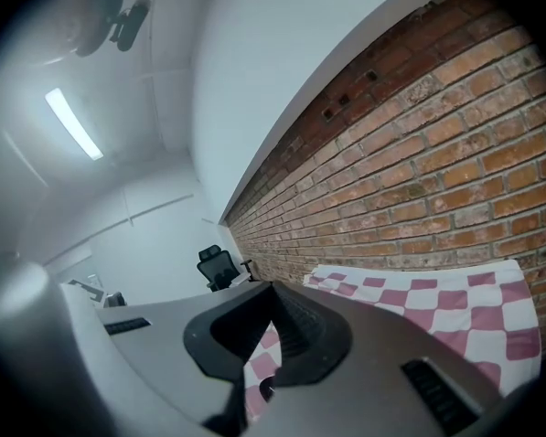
Does the point at <175, 208> appear closer to the camera than the point at <303, 243> in this picture? True or false?
Answer:
false
How much more remote from the camera is the point at <168, 219> than the point at <292, 102>? No need to be exact.
Answer:
Depth difference is 169 cm.
Compared with the point at <399, 204>, is the point at <350, 160> closer to the camera? True or false?
Answer:
false
The point at <193, 239> — depth? No need to be exact.
Answer:
The depth is 218 cm.
what is distance between the point at <350, 160> and the point at <175, 208>
No need to be exact.
Answer:
Straight line: 261 cm.
